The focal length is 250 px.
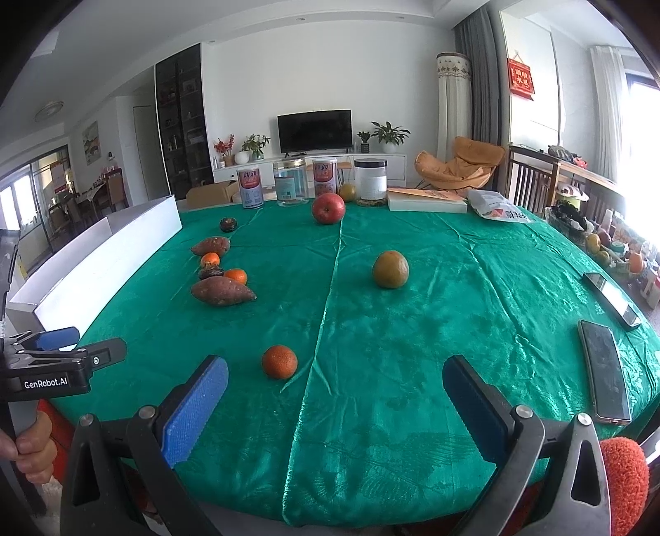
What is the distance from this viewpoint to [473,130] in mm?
2163

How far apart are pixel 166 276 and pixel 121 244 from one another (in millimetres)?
136

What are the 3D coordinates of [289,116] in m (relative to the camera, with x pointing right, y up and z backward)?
(-0.535, 2.045, -2.574)

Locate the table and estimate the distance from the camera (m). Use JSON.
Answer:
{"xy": [454, 289], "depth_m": 0.323}

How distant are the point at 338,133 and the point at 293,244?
2821 millimetres

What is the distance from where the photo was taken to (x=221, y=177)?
114.02 inches

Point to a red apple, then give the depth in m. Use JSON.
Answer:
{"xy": [328, 208], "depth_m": 0.504}

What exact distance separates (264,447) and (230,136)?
11.560 feet

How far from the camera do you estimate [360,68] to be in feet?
7.165

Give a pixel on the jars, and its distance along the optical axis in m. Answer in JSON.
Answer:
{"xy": [291, 182], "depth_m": 0.630}

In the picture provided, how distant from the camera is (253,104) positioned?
8.141 feet

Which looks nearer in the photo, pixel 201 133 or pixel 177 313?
pixel 177 313

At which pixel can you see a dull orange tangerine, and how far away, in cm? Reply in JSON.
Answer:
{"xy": [279, 361], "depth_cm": 21.4}

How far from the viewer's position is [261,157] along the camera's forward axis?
2848 mm

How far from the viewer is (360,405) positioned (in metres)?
0.198

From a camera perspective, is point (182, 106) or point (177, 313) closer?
point (177, 313)

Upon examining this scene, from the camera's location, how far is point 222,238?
1.385 feet

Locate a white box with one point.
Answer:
(103, 252)

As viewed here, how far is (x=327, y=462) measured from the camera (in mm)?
157

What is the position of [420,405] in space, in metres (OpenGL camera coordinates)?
(0.075, -0.104, -0.191)

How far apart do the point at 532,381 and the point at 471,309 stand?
12.4 cm

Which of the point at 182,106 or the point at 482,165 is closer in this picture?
the point at 482,165

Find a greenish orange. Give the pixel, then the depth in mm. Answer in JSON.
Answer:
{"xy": [391, 269], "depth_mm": 317}
